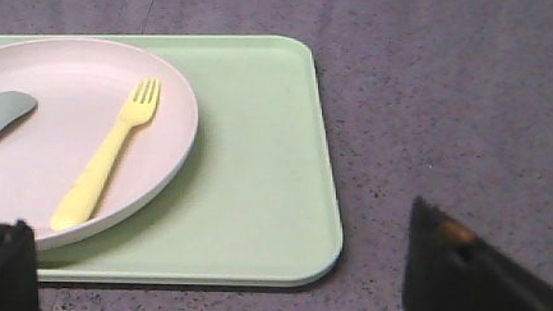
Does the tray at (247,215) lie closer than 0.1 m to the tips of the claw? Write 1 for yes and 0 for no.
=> 0
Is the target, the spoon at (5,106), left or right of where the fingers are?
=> Left
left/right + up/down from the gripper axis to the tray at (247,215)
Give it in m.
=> Right by 0.022 m; down by 0.139 m
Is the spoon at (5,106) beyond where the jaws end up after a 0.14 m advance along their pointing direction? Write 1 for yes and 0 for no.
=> 1
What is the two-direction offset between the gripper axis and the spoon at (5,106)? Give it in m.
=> Left by 0.153 m; down by 0.104 m
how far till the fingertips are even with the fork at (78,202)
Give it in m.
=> 0.243 m
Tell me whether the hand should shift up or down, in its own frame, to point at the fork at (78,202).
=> Down
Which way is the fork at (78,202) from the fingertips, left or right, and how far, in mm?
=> Left by 83 mm
